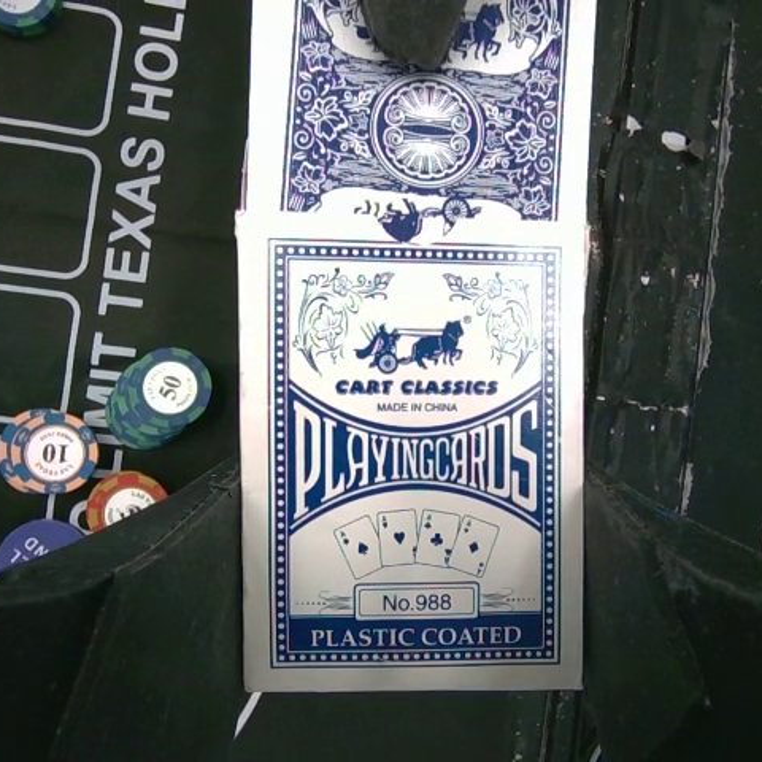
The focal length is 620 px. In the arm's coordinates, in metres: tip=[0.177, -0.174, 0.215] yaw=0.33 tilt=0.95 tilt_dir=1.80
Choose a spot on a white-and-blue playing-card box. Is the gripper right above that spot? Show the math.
White-and-blue playing-card box: at (411, 373)
Going straight down, the gripper lands at: (415, 461)
Gap right in the image ~ -0.006 m
Gap up in the image ~ 0.018 m
Image right, in the arm's axes = (cos(yaw), sin(yaw)) = (cos(0.33), sin(0.33)) = (0.946, 0.324)
Image up, in the arm's axes = (-sin(yaw), cos(yaw)) = (-0.324, 0.946)
Move = gap right * image right + gap up * image up = -0.006 * (0.946, 0.324) + 0.018 * (-0.324, 0.946) = (-0.012, 0.015) m
Goal = tip + move = (0.177, -0.174) + (-0.012, 0.015) = (0.165, -0.159) m
Length of the move = sqrt((-0.012)**2 + 0.015**2) = 0.019 m
Lined up (within 0.02 m)? 0.019 < 0.02, so yes
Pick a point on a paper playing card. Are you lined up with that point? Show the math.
Paper playing card: at (359, 538)
Going straight down, the gripper lands at: (415, 461)
Gap right in the image ~ -0.016 m
Gap up in the image ~ -0.007 m
Image right, in the arm's axes = (cos(yaw), sin(yaw)) = (cos(0.33), sin(0.33)) = (0.946, 0.324)
Image up, in the arm's axes = (-sin(yaw), cos(yaw)) = (-0.324, 0.946)
Move = gap right * image right + gap up * image up = -0.016 * (0.946, 0.324) + (-0.007) * (-0.324, 0.946) = (-0.013, -0.012) m
Goal = tip + move = (0.177, -0.174) + (-0.013, -0.012) = (0.164, -0.186) m
Length of the move = sqrt((-0.013)**2 + (-0.012)**2) = 0.018 m
Lined up (within 0.02 m)? 0.018 < 0.02, so yes
